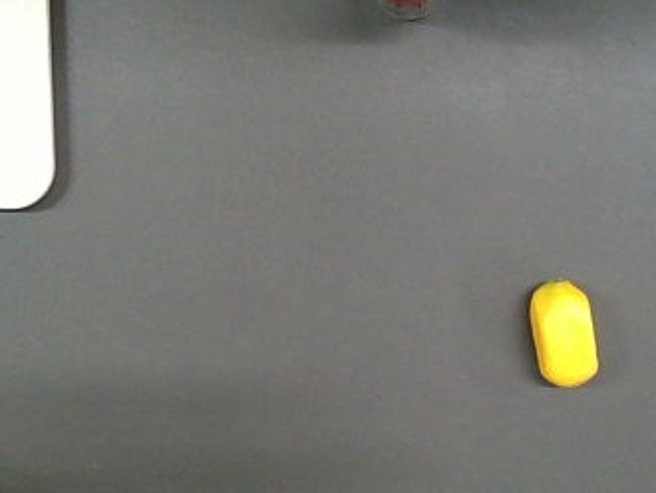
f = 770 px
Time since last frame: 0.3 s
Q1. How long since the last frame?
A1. It has been 0.3 s since the last frame.

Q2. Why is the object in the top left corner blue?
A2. The object in the top left corner is white, not blue.

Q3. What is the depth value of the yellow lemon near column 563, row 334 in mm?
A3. 553

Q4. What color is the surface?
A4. The surface is gray.

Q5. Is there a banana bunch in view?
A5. No, there is no banana bunch in view.

